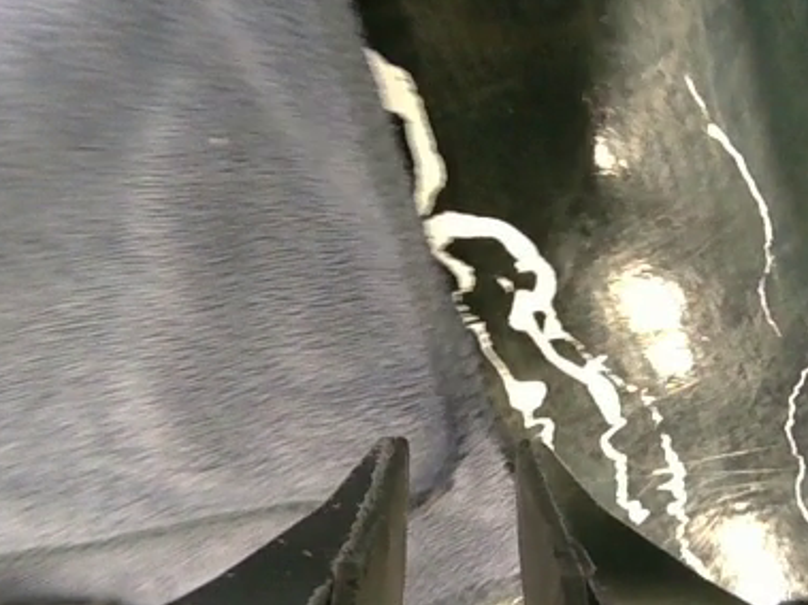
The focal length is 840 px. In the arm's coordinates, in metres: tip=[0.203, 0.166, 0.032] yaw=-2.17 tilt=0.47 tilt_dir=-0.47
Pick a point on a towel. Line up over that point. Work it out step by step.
Towel: at (114, 292)
Going straight down, the gripper lands at: (470, 399)
Offset right in the image ~ -0.070 m
Offset up in the image ~ 0.023 m
Image right, in the arm's axes = (cos(yaw), sin(yaw)) = (cos(-2.17), sin(-2.17)) = (-0.564, -0.826)
Image up, in the arm's axes = (-sin(yaw), cos(yaw)) = (0.826, -0.564)
Move = offset right * image right + offset up * image up = -0.070 * (-0.564, -0.826) + 0.023 * (0.826, -0.564) = (0.058, 0.045) m
Goal = tip + move = (0.203, 0.166) + (0.058, 0.045) = (0.261, 0.211) m
Length of the move = sqrt(0.058**2 + 0.045**2) = 0.073 m
Lined up before the move (within 0.02 m)? 0.073 >= 0.02, so no
